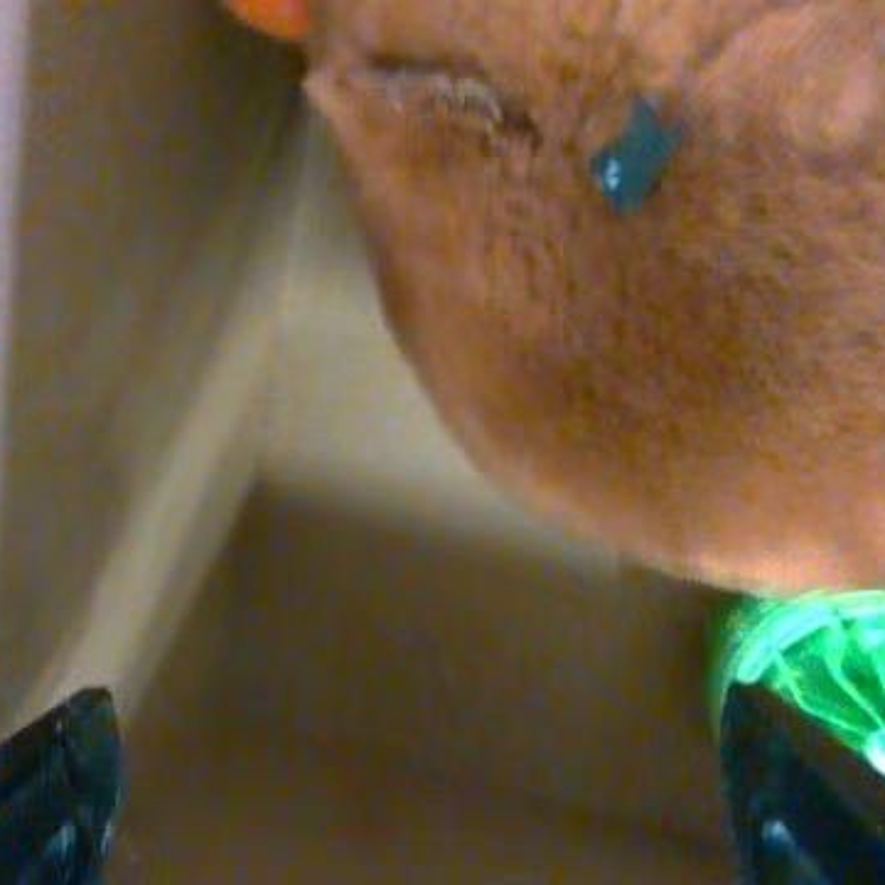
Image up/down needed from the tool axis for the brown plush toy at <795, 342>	up
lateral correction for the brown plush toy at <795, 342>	right
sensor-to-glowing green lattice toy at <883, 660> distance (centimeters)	13.8
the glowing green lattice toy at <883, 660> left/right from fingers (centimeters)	8.4 right
